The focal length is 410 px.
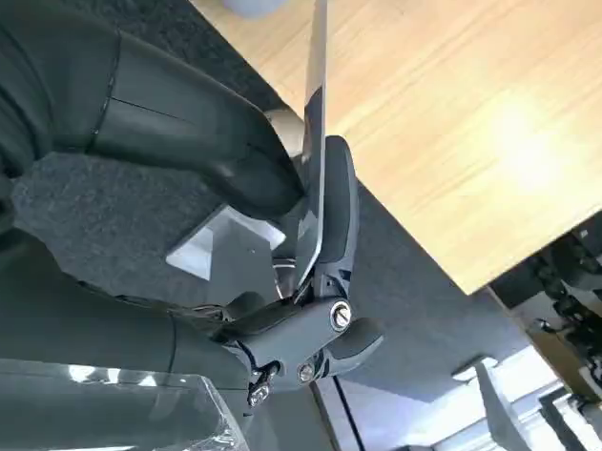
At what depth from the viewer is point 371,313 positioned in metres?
2.06

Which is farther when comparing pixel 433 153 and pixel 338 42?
pixel 433 153

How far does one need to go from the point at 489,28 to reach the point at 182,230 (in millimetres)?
1138

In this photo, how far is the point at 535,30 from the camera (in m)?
0.28

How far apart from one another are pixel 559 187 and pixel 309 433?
80.6cm

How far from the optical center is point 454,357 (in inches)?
114.84

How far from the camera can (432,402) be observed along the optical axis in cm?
358.3

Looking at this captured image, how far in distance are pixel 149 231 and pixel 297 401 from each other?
2.152ft

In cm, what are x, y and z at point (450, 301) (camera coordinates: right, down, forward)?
(82.7, 42.2, 227.9)

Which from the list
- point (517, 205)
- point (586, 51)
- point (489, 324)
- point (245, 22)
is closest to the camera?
point (245, 22)

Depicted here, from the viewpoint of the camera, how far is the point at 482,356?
10.175ft

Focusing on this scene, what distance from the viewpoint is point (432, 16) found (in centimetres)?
24.8

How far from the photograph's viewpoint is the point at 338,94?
0.870ft

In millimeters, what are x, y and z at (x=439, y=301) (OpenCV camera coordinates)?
(747, 414, 2232)

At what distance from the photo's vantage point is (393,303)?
81.61 inches

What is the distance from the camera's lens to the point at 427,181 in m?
0.35

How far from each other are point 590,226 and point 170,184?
83.14 inches

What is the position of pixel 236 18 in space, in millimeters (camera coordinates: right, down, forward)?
(-34, -108, 215)

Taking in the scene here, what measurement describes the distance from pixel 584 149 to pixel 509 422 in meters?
3.05

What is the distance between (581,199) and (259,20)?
0.42 metres

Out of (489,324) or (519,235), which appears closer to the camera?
(519,235)

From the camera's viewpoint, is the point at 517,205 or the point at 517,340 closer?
the point at 517,205

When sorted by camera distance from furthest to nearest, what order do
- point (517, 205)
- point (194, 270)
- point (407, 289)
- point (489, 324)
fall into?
1. point (489, 324)
2. point (407, 289)
3. point (194, 270)
4. point (517, 205)
